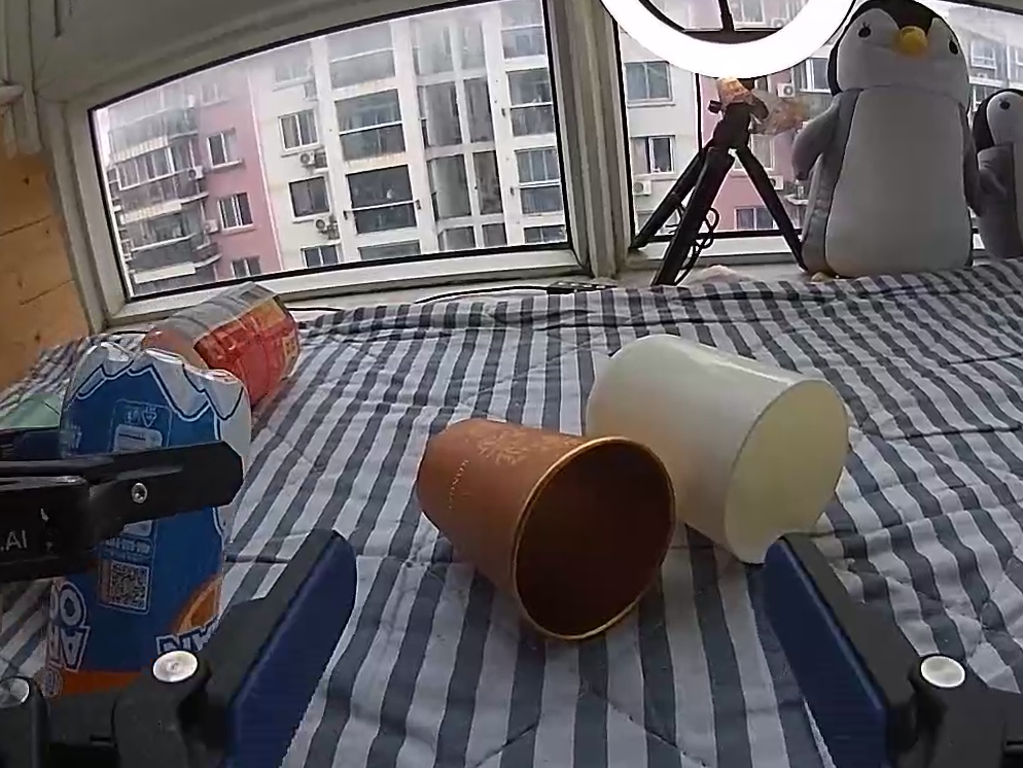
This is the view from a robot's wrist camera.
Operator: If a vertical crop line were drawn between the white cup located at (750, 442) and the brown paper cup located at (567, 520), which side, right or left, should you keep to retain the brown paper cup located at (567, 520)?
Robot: left
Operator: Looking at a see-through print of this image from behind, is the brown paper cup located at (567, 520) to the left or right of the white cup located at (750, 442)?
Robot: right
